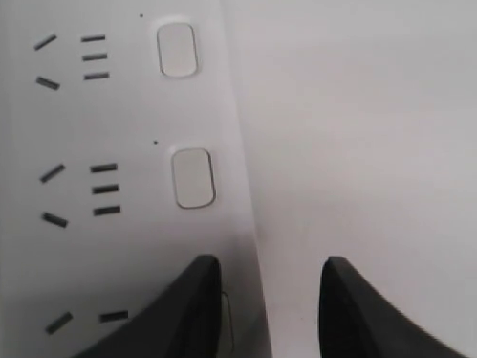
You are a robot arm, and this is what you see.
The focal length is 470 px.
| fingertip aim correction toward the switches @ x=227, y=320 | left by 1.2 cm / down by 1.0 cm |
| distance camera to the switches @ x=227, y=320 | 13.4 cm |
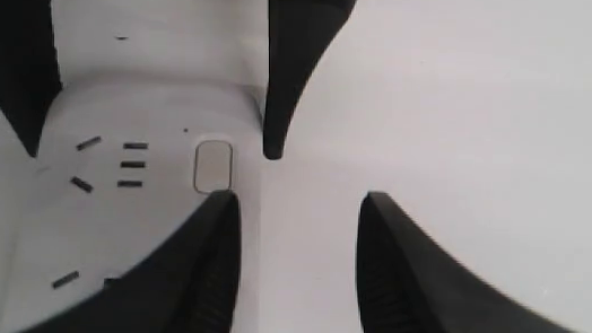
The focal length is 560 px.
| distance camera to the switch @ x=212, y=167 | 18.1 cm |
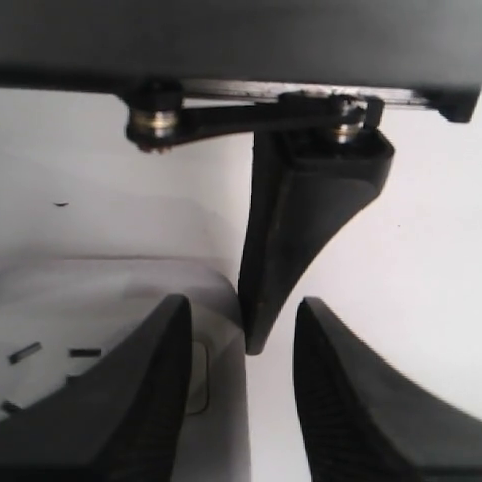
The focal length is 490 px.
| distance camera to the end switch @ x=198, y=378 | 12.9 cm |
